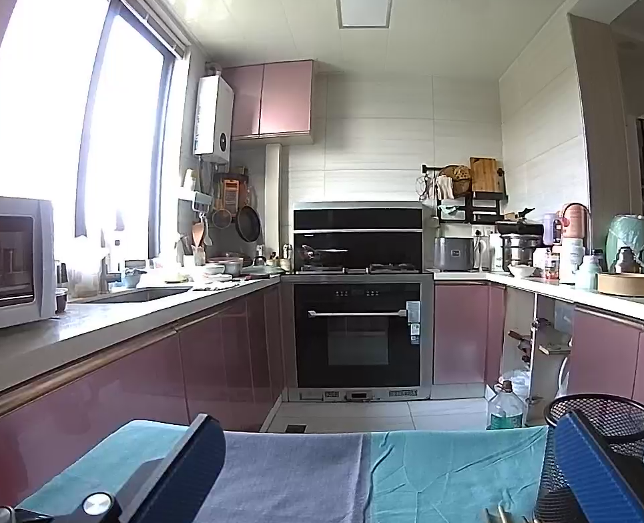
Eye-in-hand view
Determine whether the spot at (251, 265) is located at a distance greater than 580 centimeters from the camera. no
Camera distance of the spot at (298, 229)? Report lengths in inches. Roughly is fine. 112 inches
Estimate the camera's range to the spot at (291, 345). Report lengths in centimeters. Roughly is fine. 239 centimeters
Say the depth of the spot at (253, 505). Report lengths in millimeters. 296 millimeters
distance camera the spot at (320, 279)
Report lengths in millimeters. 2373 millimeters
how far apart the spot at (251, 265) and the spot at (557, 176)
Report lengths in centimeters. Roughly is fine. 193 centimeters
